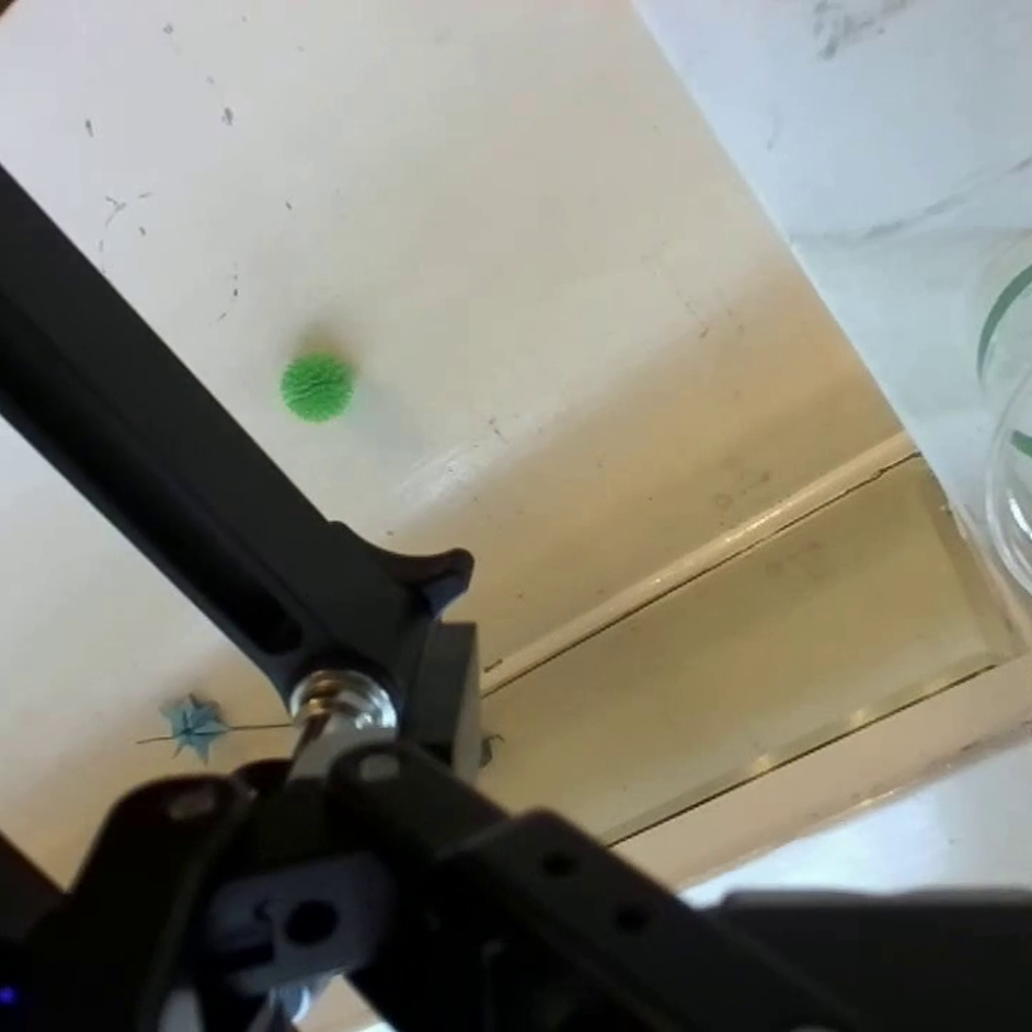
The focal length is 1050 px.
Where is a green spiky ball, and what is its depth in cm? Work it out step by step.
Position in the image: (317, 389)
Endpoints: (280, 388), (353, 388)
Apparent span = 353 − 280 = 73 px
Real span ≈ 4.3 cm
Distance from the camera = focal length × real span / apparent span = 1050 × 4.3 / 73 = 61.8 cm
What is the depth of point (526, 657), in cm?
68.6
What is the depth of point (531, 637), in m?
0.681
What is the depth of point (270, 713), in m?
0.739
